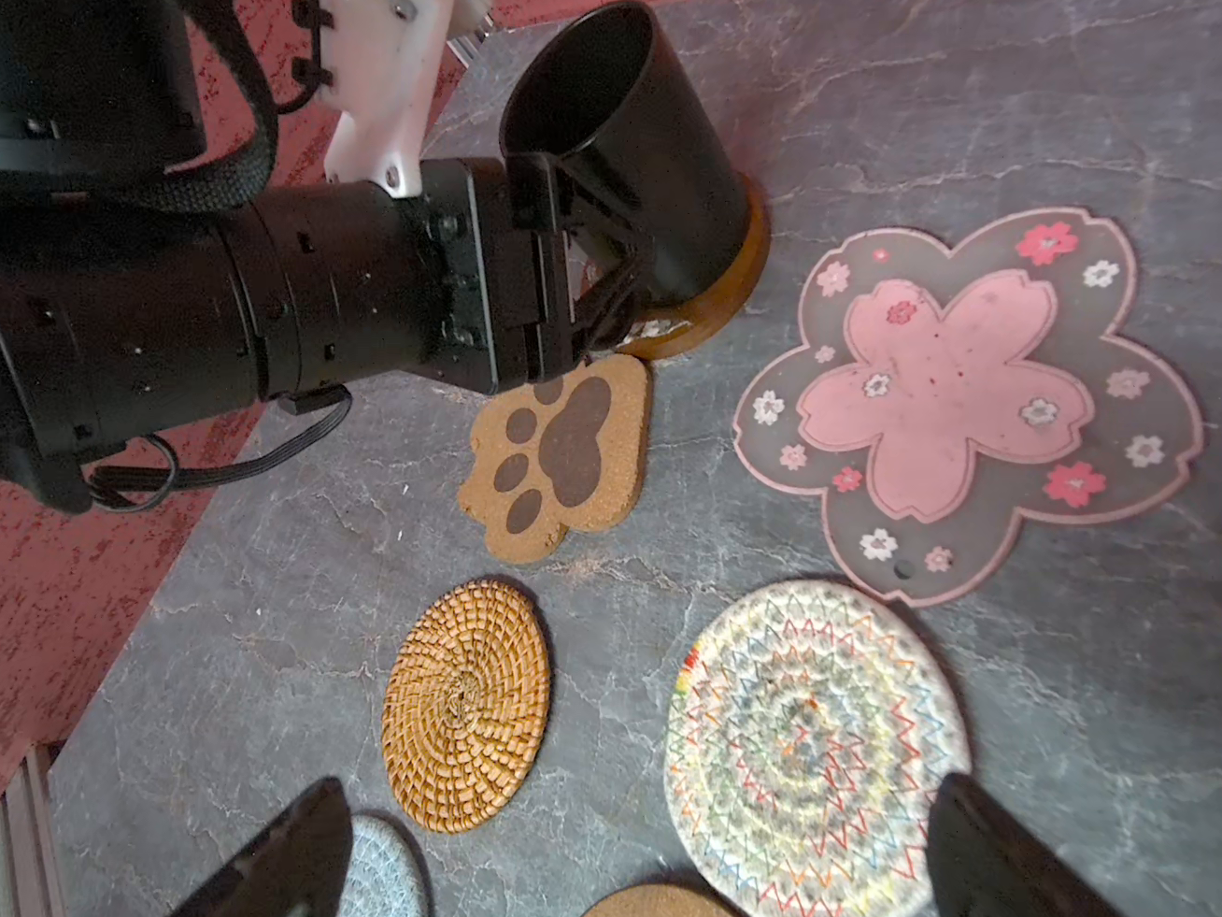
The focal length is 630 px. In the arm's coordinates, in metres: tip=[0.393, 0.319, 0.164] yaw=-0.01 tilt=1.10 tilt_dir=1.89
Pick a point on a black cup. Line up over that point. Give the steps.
Black cup: pixel (593, 94)
Going straight down, the gripper lands at: (863, 834)
Gap right in the image: about -0.047 m
Gap up in the image: about 0.286 m
Image right, in the arm's axes = (cos(yaw), sin(yaw)) = (cos(-0.01), sin(-0.01)) = (1.000, -0.010)
Image up, in the arm's axes = (-sin(yaw), cos(yaw)) = (0.010, 1.000)
Move = gap right * image right + gap up * image up = -0.047 * (1.000, -0.010) + 0.286 * (0.010, 1.000) = (-0.044, 0.286) m
Goal = tip + move = (0.393, 0.319) + (-0.044, 0.286) = (0.349, 0.605) m
Length of the move = sqrt((-0.044)^2 + 0.286^2) = 0.289 m
Already lined up (within 0.02 m)? 0.289 >= 0.02, so no
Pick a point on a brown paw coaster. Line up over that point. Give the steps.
Brown paw coaster: pixel (561, 434)
Going straight down, the gripper lands at: (863, 834)
Gap right in the image: about -0.121 m
Gap up in the image: about 0.177 m
Image right, in the arm's axes = (cos(yaw), sin(yaw)) = (cos(-0.01), sin(-0.01)) = (1.000, -0.010)
Image up, in the arm's axes = (-sin(yaw), cos(yaw)) = (0.010, 1.000)
Move = gap right * image right + gap up * image up = -0.121 * (1.000, -0.010) + 0.177 * (0.010, 1.000) = (-0.119, 0.178) m
Goal = tip + move = (0.393, 0.319) + (-0.119, 0.178) = (0.274, 0.497) m
Length of the move = sqrt((-0.119)^2 + 0.178^2) = 0.214 m
Already lined up (within 0.02 m)? 0.214 >= 0.02, so no
